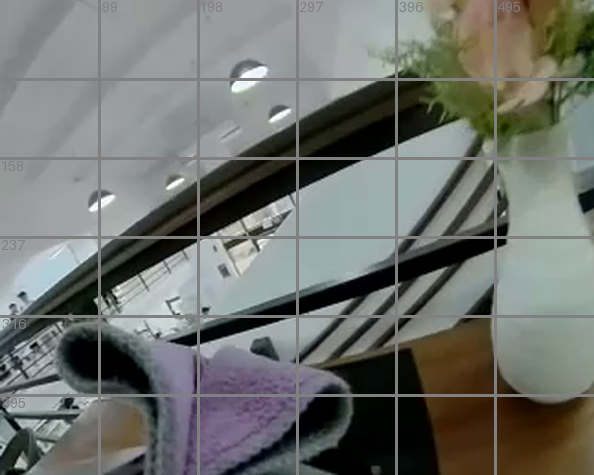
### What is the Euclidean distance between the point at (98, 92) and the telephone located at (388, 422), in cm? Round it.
542

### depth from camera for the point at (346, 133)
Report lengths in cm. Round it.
42

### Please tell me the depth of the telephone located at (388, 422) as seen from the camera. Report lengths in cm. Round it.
20

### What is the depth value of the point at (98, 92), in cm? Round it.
377

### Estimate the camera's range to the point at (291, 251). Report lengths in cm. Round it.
198

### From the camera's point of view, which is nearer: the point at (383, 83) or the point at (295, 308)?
point at (383, 83)

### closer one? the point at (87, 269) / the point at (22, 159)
point at (87, 269)

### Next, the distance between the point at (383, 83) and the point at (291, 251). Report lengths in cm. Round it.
160

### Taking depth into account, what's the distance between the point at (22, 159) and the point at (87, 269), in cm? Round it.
551

